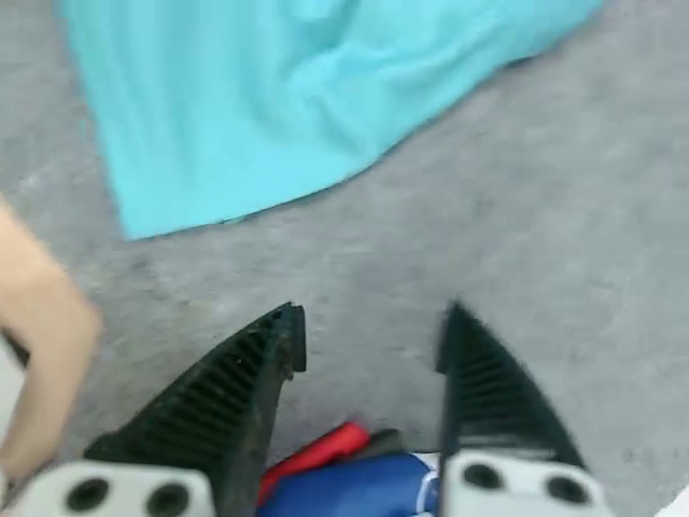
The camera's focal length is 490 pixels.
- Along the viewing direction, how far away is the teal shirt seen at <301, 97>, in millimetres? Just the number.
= 205
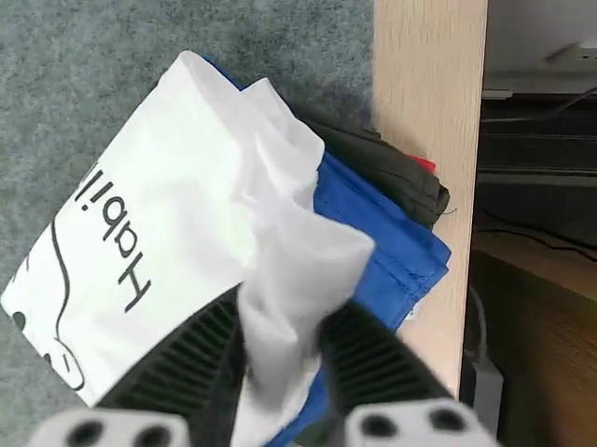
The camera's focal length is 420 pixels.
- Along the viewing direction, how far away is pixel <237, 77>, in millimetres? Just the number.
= 230
